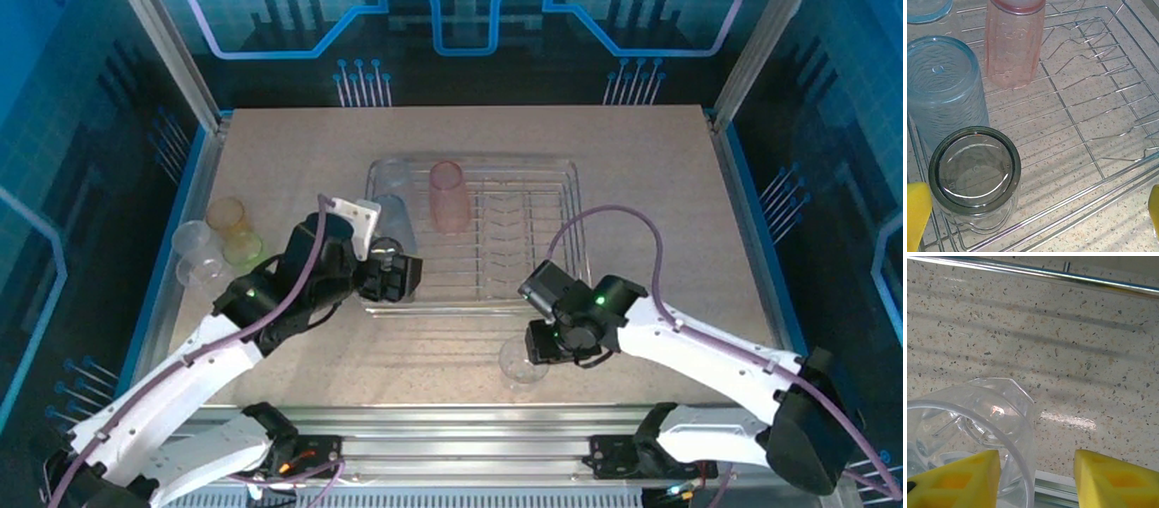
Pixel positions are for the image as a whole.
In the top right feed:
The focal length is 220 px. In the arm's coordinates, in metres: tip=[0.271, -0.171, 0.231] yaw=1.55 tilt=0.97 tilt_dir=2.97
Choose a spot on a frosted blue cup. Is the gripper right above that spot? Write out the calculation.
Frosted blue cup: at (939, 91)
Where the gripper would land: (1002, 219)
Error right in the image ≈ -0.065 m
Error up in the image ≈ 0.079 m
Image right, in the arm's axes = (cos(yaw), sin(yaw)) = (cos(1.55), sin(1.55)) = (0.021, 1.000)
Image up, in the arm's axes = (-sin(yaw), cos(yaw)) = (-1.000, 0.021)
Move = error right × image right + error up × image up = -0.065 × (0.021, 1.000) + 0.079 × (-1.000, 0.021) = (-0.080, -0.063) m
Goal = tip + move = (0.271, -0.171) + (-0.080, -0.063) = (0.191, -0.234) m
Distance to move = √((-0.080)² + (-0.063)²) = 0.102 m
Lined up (within 0.02 m)? 0.102 ≥ 0.02, so no
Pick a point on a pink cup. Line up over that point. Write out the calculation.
Pink cup: at (1014, 28)
Where the gripper would land: (1002, 219)
Error right in the image ≈ -0.012 m, ignoring height (the point only appears right of the landing spot because of the viewpoint)
Error up in the image ≈ 0.182 m
Image right, in the arm's axes = (cos(yaw), sin(yaw)) = (cos(1.55), sin(1.55)) = (0.021, 1.000)
Image up, in the arm's axes = (-sin(yaw), cos(yaw)) = (-1.000, 0.021)
Move = error right × image right + error up × image up = -0.012 × (0.021, 1.000) + 0.182 × (-1.000, 0.021) = (-0.182, -0.008) m
Goal = tip + move = (0.271, -0.171) + (-0.182, -0.008) = (0.089, -0.179) m
Distance to move = √((-0.182)² + (-0.008)²) = 0.182 m
Lined up to begin with (within 0.02 m)? 0.182 ≥ 0.02, so no
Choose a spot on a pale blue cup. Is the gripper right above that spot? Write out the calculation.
Pale blue cup: at (916, 0)
Where the gripper would land: (1002, 219)
Error right in the image ≈ -0.104 m
Error up in the image ≈ 0.171 m
Image right, in the arm's axes = (cos(yaw), sin(yaw)) = (cos(1.55), sin(1.55)) = (0.021, 1.000)
Image up, in the arm's axes = (-sin(yaw), cos(yaw)) = (-1.000, 0.021)
Move = error right × image right + error up × image up = -0.104 × (0.021, 1.000) + 0.171 × (-1.000, 0.021) = (-0.173, -0.100) m
Goal = tip + move = (0.271, -0.171) + (-0.173, -0.100) = (0.098, -0.271) m
Distance to move = √((-0.173)² + (-0.100)²) = 0.200 m
Lined up (within 0.02 m)? 0.200 ≥ 0.02, so no
